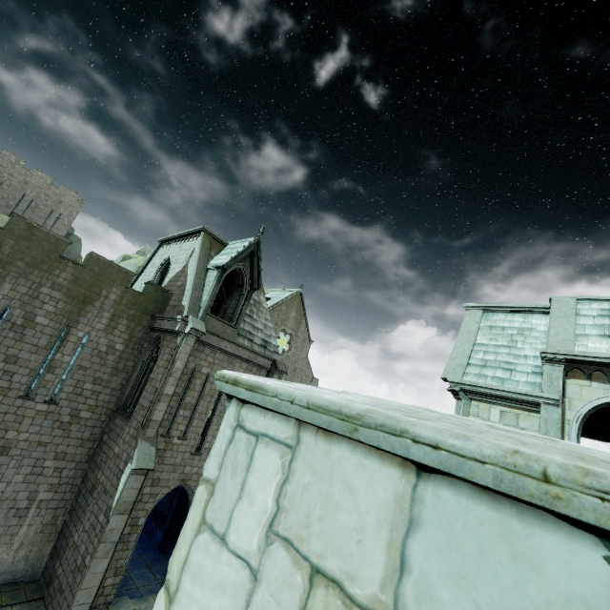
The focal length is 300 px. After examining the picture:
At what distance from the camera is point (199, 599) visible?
100 centimetres

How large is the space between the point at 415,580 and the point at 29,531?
797 inches

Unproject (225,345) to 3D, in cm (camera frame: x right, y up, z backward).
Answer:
(-457, -233, -1752)

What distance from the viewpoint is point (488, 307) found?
15.0 m

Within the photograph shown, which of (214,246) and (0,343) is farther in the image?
(214,246)

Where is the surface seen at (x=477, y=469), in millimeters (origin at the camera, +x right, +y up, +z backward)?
(380, -361, -670)

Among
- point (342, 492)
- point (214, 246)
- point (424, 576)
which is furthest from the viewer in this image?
point (214, 246)

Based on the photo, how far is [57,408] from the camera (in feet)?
48.2

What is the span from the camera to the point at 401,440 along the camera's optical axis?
787mm

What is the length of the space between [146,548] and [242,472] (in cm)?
2411

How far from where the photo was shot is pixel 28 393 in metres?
14.2

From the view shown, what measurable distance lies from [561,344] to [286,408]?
13.5m

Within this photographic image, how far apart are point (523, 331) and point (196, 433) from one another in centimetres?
1675

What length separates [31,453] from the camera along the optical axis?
13844 mm

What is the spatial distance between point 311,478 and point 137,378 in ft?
61.2

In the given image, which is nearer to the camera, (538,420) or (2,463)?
(538,420)

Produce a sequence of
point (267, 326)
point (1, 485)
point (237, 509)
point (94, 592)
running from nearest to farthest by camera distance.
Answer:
point (237, 509) → point (94, 592) → point (1, 485) → point (267, 326)

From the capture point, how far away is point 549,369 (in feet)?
35.7

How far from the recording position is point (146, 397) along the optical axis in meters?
14.9

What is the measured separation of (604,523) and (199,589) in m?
1.14

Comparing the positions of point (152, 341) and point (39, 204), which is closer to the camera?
point (152, 341)

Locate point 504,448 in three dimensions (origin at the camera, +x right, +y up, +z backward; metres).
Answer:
(0.44, -0.31, -0.67)

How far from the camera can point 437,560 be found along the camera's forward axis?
679 mm
